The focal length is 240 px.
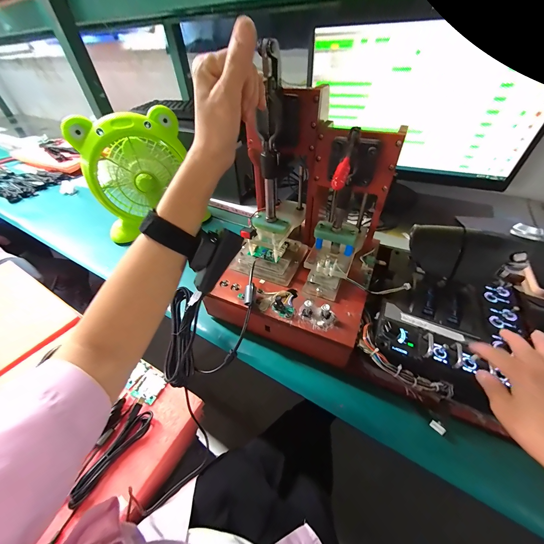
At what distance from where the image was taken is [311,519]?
0.423 m

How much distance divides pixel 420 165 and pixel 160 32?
4.072ft

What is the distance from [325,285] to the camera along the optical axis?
36.4cm

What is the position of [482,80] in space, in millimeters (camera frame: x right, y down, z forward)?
(422, -384, 471)

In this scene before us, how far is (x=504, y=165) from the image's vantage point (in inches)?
20.96

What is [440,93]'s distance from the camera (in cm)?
50.7

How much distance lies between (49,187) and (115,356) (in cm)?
101.8

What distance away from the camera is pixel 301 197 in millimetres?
418

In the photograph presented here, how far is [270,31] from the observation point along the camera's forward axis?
676 millimetres

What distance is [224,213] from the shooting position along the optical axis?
0.697m

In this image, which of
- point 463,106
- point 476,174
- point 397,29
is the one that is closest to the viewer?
point 397,29

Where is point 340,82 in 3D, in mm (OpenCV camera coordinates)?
(159, -438, 546)

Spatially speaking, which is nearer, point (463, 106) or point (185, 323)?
point (185, 323)

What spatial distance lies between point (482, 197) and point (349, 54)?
506 millimetres

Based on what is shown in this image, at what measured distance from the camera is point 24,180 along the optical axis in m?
0.874

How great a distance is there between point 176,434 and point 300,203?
49.7cm

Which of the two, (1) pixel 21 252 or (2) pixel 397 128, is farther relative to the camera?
(1) pixel 21 252

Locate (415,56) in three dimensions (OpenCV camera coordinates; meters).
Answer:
(0.294, -0.442, 0.482)

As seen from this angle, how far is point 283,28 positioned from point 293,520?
116.8cm

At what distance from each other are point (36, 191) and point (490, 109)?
1352mm

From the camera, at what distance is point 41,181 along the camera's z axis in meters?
0.889

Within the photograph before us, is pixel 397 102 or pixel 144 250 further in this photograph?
pixel 397 102

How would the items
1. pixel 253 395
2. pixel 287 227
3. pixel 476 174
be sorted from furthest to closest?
pixel 253 395 > pixel 476 174 > pixel 287 227
